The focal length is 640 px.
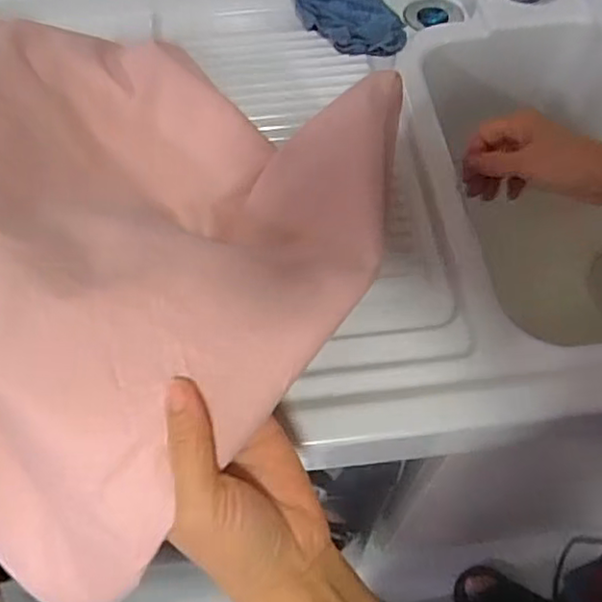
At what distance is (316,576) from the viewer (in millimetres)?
306

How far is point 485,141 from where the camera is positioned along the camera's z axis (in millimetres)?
507

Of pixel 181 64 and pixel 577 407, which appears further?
pixel 181 64

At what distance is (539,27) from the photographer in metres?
0.623

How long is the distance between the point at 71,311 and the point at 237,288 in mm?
83

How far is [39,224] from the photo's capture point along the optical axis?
0.376 meters

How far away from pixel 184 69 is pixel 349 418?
0.312 metres

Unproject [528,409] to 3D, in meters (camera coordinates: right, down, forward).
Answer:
(0.147, 0.067, 0.427)

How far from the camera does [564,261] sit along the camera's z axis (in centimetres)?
72.3

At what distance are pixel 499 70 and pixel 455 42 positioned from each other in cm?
5.8

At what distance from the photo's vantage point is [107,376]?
0.306 meters

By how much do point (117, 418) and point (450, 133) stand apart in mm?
524

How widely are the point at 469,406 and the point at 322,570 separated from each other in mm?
167

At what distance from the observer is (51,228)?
0.374 metres

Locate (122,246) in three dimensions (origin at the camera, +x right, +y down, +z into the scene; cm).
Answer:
(-10.1, -3.2, 35.7)

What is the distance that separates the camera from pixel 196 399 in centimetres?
29.9

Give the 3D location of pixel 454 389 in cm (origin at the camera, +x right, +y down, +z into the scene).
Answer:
(10.3, 5.7, 43.9)

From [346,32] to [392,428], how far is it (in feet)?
1.280

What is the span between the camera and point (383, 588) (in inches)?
48.09
